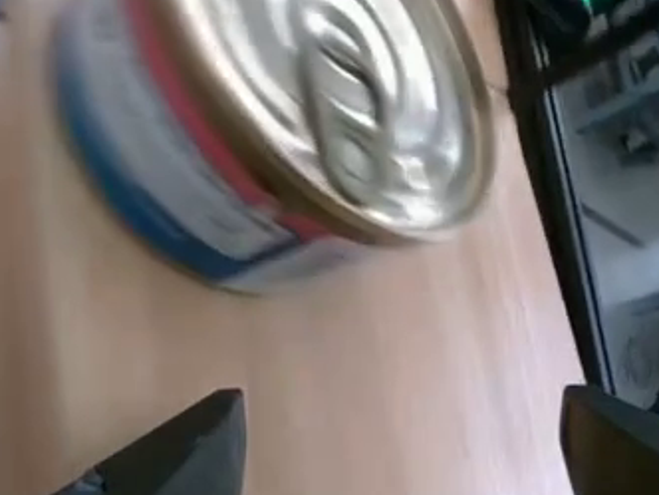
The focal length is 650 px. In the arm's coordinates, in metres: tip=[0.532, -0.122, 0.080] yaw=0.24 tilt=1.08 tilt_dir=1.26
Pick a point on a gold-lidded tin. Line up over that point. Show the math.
Gold-lidded tin: at (286, 98)
Where the gripper would land: (273, 457)
Gap right in the picture ≈ -0.035 m, after correcting for the viewing angle (in raw pixels, the point is right of the landing spot)
Gap up in the picture ≈ 0.043 m
Picture right, in the arm's axes = (cos(yaw), sin(yaw)) = (cos(0.24), sin(0.24)) = (0.971, 0.238)
Picture up, in the arm's axes = (-sin(yaw), cos(yaw)) = (-0.238, 0.971)
Move = gap right * picture right + gap up * picture up = -0.035 * (0.971, 0.238) + 0.043 * (-0.238, 0.971) = (-0.044, 0.033) m
Target = tip + move = (0.532, -0.122) + (-0.044, 0.033) = (0.488, -0.089) m
Length of the move = sqrt((-0.044)^2 + 0.033^2) = 0.055 m
Lined up to begin with (within 0.02 m)? 0.055 >= 0.02, so no
